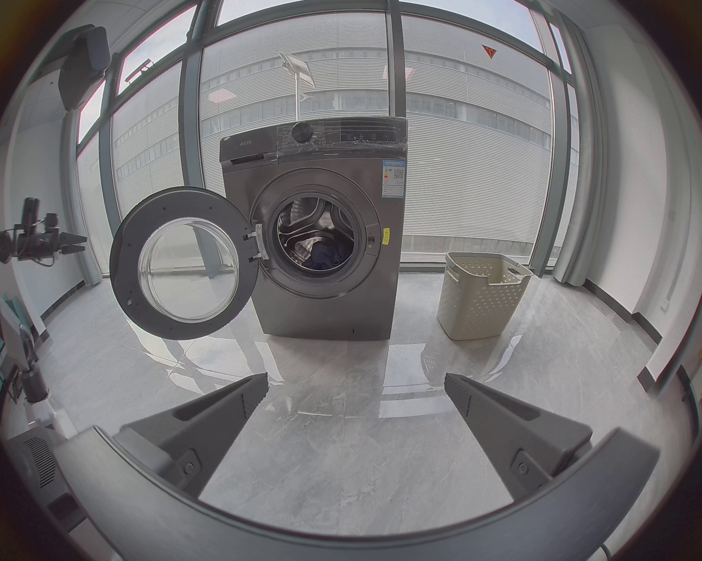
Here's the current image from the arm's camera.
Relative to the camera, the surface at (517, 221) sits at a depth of 125 centimeters.
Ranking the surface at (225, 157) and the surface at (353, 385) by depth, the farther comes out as the surface at (353, 385).
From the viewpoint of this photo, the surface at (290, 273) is 67 centimeters away.
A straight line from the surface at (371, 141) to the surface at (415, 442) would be 87 centimeters long.
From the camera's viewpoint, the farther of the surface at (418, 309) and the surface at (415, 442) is the surface at (418, 309).
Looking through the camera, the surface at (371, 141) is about 44 centimeters away.
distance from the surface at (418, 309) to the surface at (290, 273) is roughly 71 centimeters
